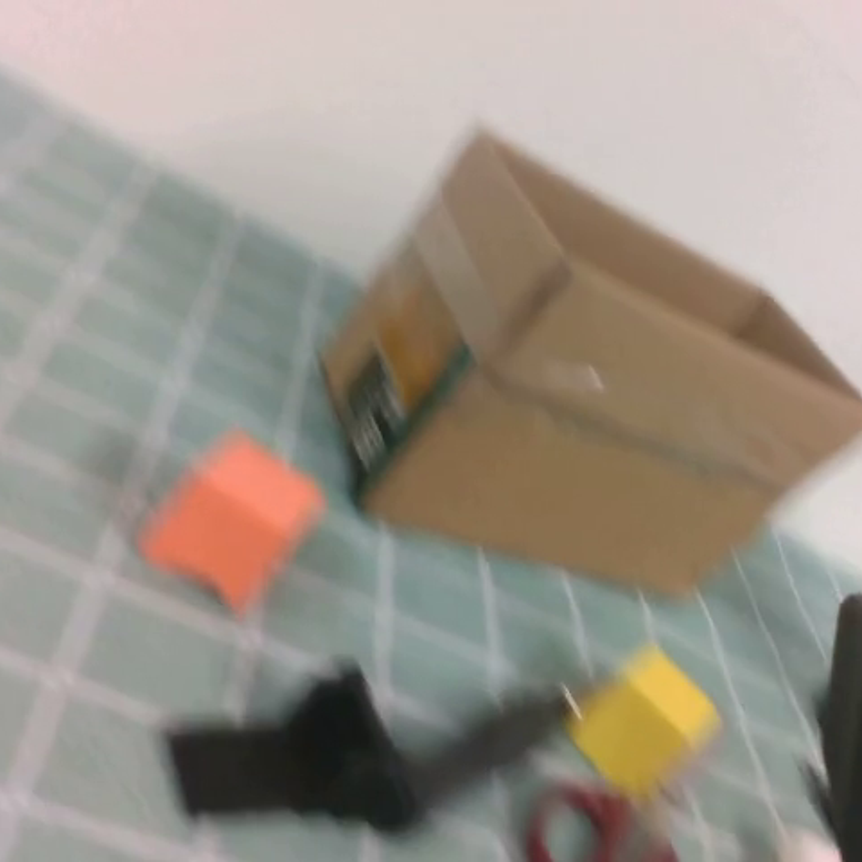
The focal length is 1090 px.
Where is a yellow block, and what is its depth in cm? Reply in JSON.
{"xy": [645, 721], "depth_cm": 39.3}
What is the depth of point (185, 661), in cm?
32.0
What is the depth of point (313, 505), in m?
0.352
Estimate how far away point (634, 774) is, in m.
0.399
